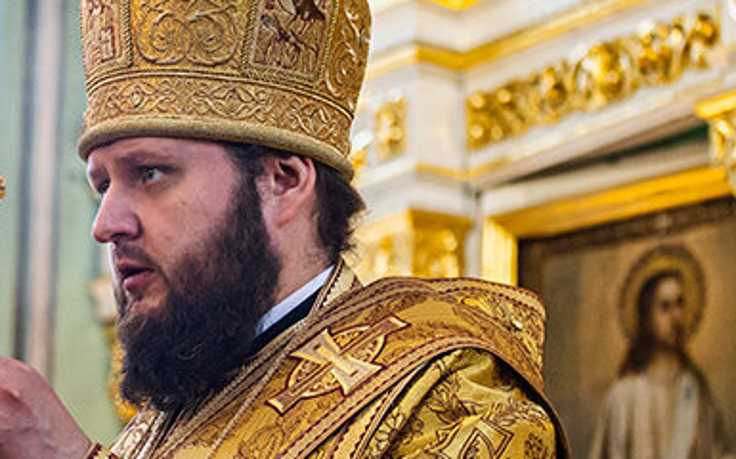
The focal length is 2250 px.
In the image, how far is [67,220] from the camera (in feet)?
32.4

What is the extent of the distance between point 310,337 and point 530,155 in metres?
4.73

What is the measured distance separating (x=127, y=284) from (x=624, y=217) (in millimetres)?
4532

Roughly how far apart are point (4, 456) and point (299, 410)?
0.64 meters

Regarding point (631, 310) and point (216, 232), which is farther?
point (631, 310)

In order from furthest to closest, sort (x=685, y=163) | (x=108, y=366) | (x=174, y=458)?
(x=108, y=366), (x=685, y=163), (x=174, y=458)

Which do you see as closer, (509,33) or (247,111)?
(247,111)

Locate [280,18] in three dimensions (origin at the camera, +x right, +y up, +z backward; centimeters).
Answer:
(-15, 35, -375)

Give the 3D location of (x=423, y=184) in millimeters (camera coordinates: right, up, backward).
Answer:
(205, 166, -8368)

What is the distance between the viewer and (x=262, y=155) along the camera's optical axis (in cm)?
365

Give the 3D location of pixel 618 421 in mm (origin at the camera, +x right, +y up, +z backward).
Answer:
(843, -649, -7662)

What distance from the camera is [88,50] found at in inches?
151

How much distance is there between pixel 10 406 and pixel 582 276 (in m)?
5.27

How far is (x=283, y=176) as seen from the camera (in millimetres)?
3677

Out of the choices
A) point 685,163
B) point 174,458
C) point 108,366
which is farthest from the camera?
point 108,366

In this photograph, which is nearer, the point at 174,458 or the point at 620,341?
the point at 174,458

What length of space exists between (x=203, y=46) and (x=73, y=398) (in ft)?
20.1

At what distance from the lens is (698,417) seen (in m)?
7.39

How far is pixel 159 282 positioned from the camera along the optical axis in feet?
11.4

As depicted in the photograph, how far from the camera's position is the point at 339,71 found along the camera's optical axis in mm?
3819

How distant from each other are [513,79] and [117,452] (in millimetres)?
4669

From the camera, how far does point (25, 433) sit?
284 cm

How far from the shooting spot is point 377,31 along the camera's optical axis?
8680mm
